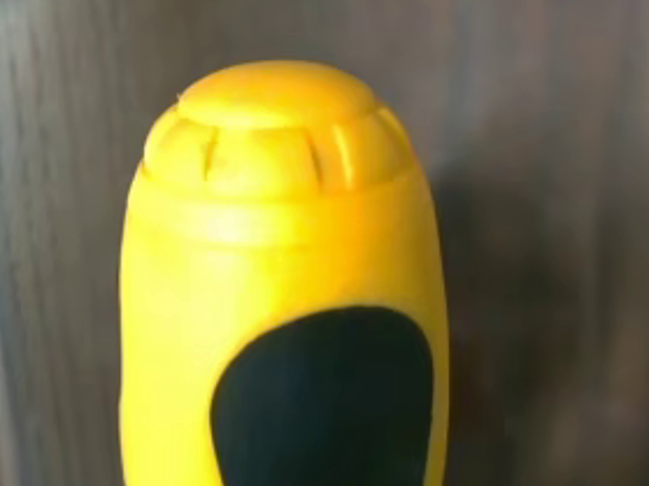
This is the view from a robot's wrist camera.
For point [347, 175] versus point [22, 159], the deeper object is point [22, 159].
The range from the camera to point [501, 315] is 12 centimeters.
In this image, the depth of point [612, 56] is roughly 12 centimeters.
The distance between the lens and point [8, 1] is 11 centimeters.
